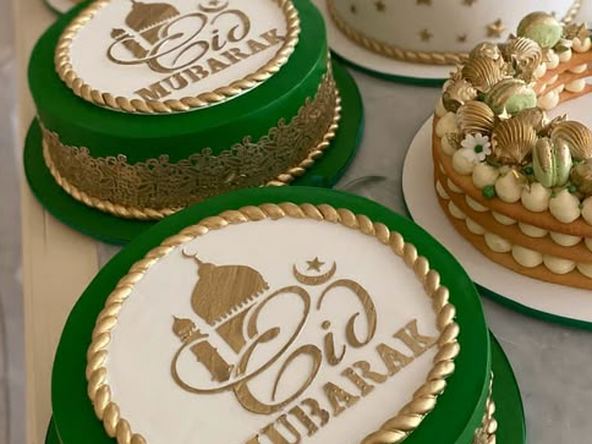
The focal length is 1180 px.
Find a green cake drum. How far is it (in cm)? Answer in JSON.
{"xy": [281, 409], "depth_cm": 73.3}
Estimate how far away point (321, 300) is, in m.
0.782
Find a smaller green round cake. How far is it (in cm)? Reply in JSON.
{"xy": [182, 92], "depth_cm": 94.5}
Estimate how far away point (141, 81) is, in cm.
96.3
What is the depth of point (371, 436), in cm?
71.3
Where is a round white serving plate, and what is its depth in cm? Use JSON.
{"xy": [404, 65], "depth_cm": 110.2}
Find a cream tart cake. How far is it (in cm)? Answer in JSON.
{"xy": [574, 181], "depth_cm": 83.8}
